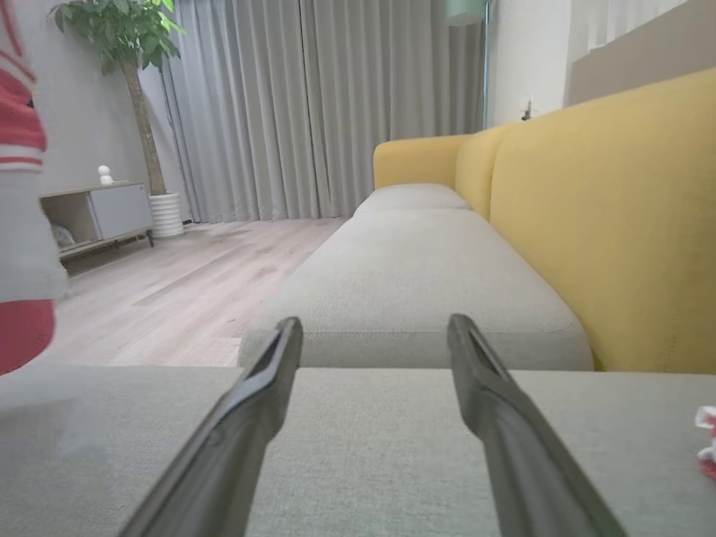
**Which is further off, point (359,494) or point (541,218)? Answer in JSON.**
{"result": "point (541,218)"}

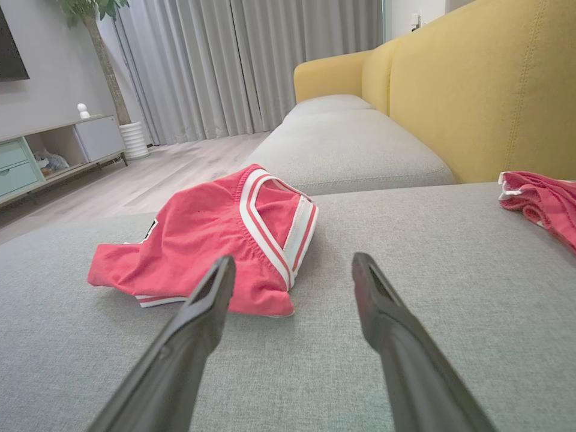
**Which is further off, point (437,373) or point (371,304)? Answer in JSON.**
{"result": "point (371,304)"}

